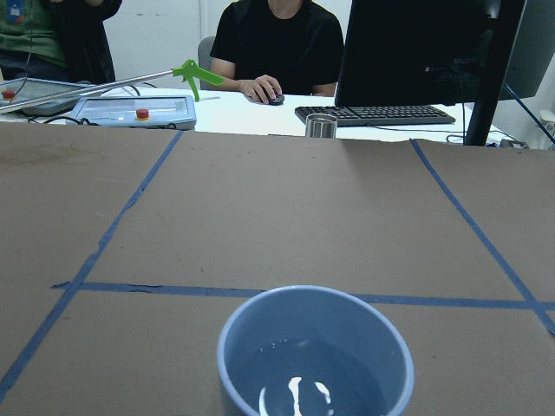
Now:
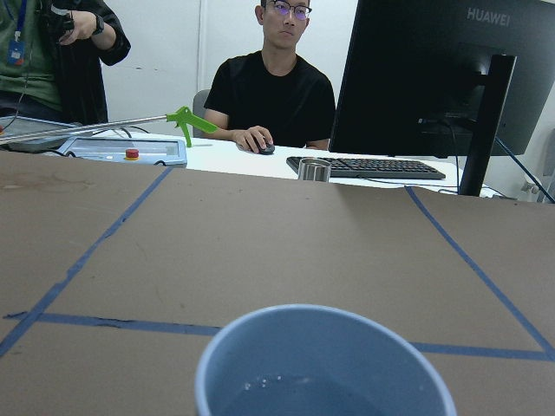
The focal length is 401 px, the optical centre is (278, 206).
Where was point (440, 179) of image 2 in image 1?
[450, 124]
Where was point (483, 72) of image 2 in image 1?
[493, 15]
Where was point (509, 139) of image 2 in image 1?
[517, 84]
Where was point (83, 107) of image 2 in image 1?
[89, 64]
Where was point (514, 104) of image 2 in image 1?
[525, 46]
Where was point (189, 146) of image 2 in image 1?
[197, 100]
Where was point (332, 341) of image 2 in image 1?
[325, 313]
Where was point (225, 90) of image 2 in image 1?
[231, 37]
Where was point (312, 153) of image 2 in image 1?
[320, 102]
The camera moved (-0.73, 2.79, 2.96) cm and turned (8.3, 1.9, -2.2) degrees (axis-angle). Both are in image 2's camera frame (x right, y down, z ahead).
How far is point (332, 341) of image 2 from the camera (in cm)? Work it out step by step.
Match in image 1: (325, 313)
Lens distortion: small
Corrected for the turn = (325, 313) rotated by (-8.3, -1.9, 2.2) degrees = (308, 379)
Disparity in y = 379 - 341 = 38 px
Pixels from centre = 379 - 206 = 173 px
Depth = (focal length × move down - pixels from centre × move ahead) / disparity = (401 × 2.79 - 173 × 2.96) / 38 = (1118.79 - 512.08) / 38 = 606.71 / 38 = 16.0 cm
